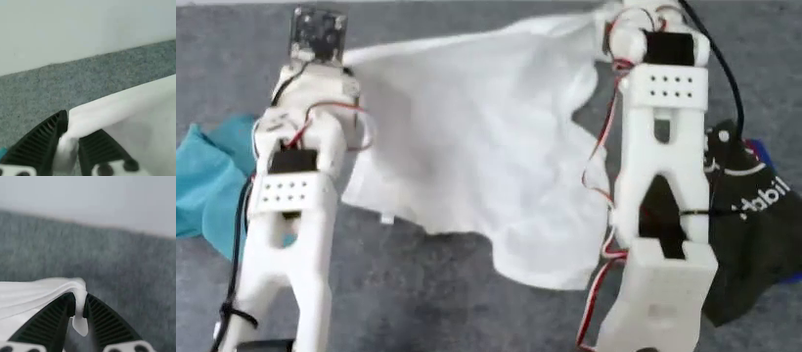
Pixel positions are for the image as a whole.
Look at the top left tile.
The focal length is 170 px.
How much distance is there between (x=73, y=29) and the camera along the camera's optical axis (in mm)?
323

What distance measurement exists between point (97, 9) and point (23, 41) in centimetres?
15.9

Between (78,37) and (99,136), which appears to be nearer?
(99,136)

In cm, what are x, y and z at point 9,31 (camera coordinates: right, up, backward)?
(-15.1, 11.0, -31.1)

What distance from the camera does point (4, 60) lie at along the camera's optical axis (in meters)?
0.361

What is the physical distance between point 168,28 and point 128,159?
335 millimetres

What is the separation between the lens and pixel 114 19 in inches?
12.51

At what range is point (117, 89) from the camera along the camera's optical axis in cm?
30.7

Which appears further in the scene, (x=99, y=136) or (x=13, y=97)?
(x=13, y=97)

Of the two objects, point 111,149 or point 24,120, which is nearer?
point 111,149

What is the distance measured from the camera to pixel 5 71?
0.384m

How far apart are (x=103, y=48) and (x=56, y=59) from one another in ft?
0.354

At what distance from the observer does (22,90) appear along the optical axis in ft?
1.134

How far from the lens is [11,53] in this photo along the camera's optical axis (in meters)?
0.349

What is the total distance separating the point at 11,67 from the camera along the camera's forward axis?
37.6 centimetres

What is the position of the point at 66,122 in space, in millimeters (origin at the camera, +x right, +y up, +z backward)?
(-16, -25, -119)

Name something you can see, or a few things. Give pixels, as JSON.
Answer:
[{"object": "white shirt", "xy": [136, 110]}]

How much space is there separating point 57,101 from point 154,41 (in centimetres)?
24.1
